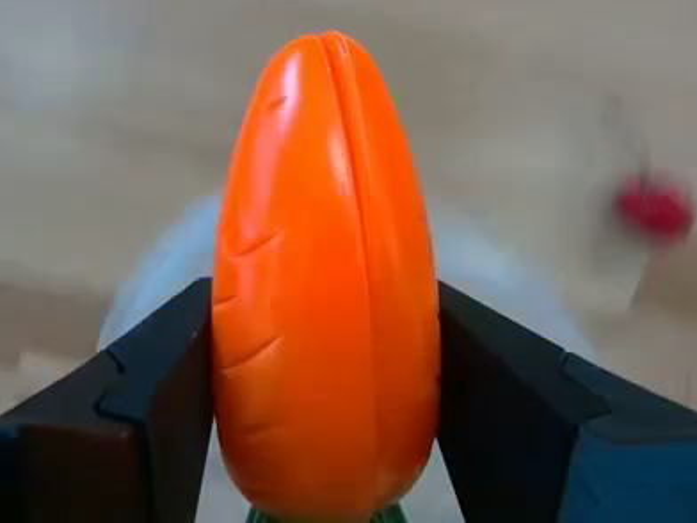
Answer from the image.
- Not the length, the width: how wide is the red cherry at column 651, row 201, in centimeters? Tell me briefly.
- The width across the red cherry at column 651, row 201 works out to 2.7 centimeters.
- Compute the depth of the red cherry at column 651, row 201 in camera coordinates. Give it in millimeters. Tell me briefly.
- The red cherry at column 651, row 201 sits 206 millimeters from the camera.
